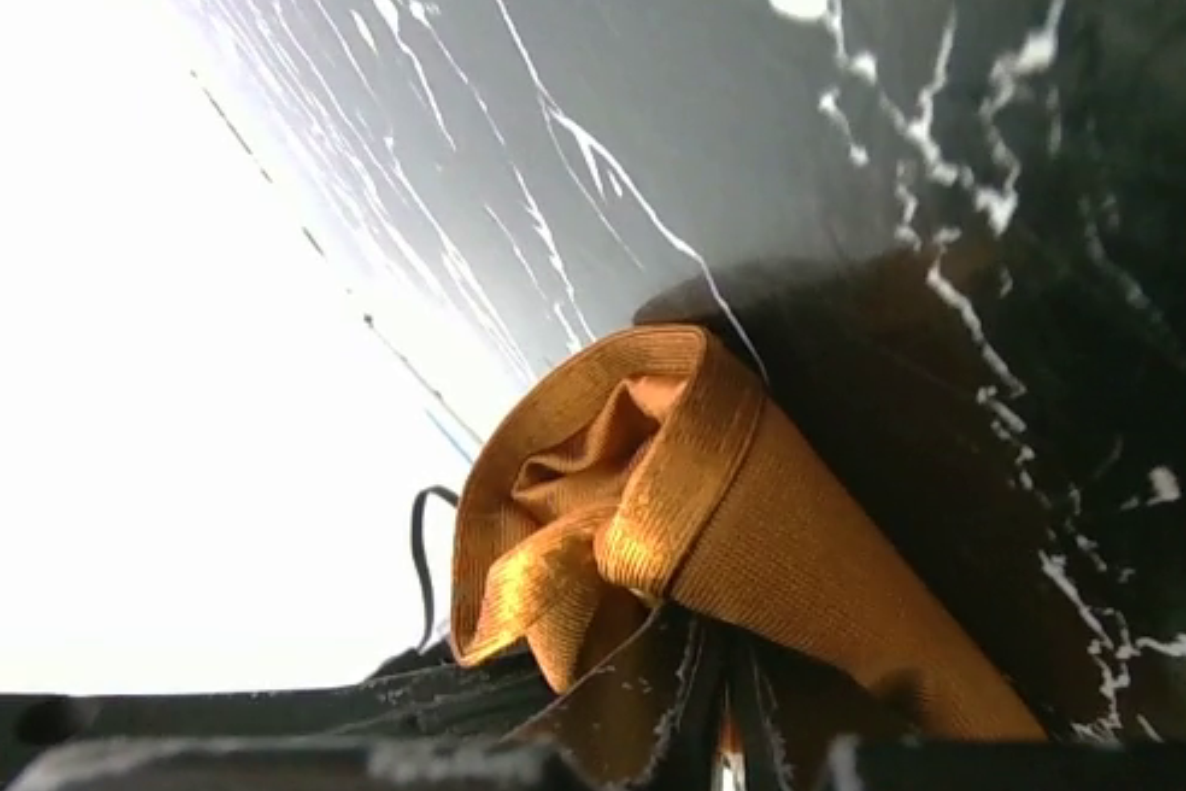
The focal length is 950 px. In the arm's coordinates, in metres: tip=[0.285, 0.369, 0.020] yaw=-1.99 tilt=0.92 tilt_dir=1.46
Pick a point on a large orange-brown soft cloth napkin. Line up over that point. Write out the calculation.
Large orange-brown soft cloth napkin: at (649, 476)
Going straight down, the gripper lands at: (761, 535)
Error right in the image ≈ 0.002 m
Error up in the image ≈ 0.054 m
Image right, in the arm's axes = (cos(yaw), sin(yaw)) = (cos(-1.99), sin(-1.99)) = (-0.407, -0.913)
Image up, in the arm's axes = (-sin(yaw), cos(yaw)) = (0.913, -0.407)
Move = error right × image right + error up × image up = 0.002 × (-0.407, -0.913) + 0.054 × (0.913, -0.407) = (0.048, -0.024) m
Goal = tip + move = (0.285, 0.369) + (0.048, -0.024) = (0.333, 0.345) m
Length of the move = √(0.048² + (-0.024)²) = 0.054 m
Lined up to begin with (within 0.02 m)? 0.054 ≥ 0.02, so no
